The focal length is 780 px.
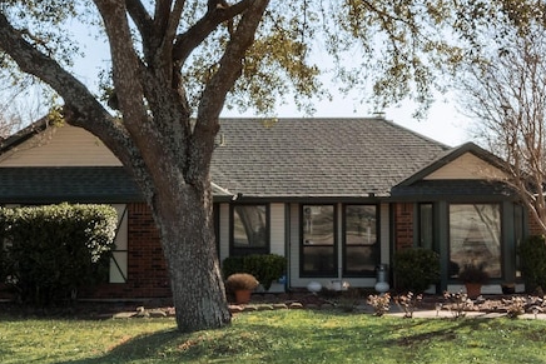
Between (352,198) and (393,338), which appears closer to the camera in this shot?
(393,338)

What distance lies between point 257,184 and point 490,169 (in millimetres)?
5427

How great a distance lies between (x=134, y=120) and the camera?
10.5 metres

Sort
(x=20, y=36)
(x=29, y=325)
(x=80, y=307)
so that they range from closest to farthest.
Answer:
(x=20, y=36)
(x=29, y=325)
(x=80, y=307)

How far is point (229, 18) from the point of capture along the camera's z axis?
12.3 metres

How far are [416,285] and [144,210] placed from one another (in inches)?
249

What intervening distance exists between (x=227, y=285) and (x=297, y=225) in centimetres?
308

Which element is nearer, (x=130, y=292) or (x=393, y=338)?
(x=393, y=338)

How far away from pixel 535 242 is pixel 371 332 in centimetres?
735

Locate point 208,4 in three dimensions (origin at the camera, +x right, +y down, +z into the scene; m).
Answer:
(-1.02, -2.82, 12.42)

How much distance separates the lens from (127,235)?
1754 centimetres

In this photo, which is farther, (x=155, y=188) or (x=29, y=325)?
(x=29, y=325)

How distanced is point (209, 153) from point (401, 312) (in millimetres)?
5652

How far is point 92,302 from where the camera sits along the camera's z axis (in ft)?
56.3

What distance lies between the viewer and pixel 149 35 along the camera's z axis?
11.9 m

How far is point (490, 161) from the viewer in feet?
59.4

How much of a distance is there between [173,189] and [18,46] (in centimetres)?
288

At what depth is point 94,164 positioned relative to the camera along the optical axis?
1838 cm

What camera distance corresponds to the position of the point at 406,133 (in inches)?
873

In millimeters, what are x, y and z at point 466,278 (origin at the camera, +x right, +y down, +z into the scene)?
(4428, 2214, 18186)

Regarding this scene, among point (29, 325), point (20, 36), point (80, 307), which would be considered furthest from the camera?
point (80, 307)

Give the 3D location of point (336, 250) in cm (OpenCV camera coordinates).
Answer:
(154, 168, 1917)

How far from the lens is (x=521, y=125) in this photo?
16.5 metres
